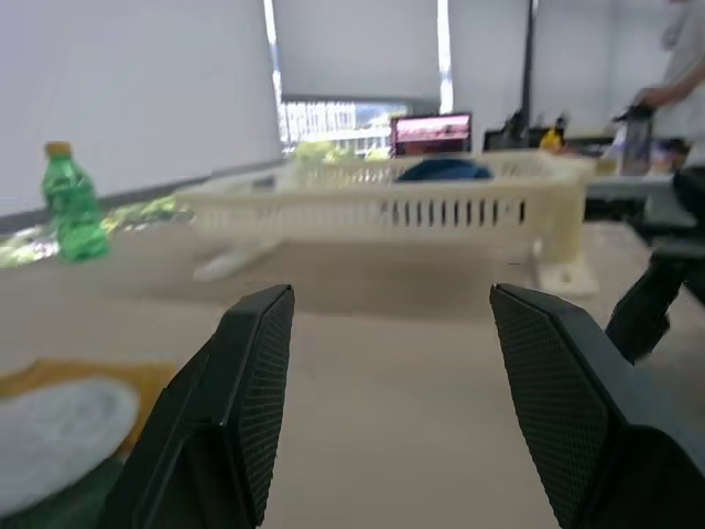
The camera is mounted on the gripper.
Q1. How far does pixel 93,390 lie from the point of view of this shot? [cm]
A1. 22.9

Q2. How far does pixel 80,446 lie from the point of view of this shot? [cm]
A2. 20.3

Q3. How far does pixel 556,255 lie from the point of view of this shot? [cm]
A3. 41.2

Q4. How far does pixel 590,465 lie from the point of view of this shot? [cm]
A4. 6.3

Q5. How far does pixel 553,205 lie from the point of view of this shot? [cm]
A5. 30.2

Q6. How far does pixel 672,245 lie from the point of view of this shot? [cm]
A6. 21.3

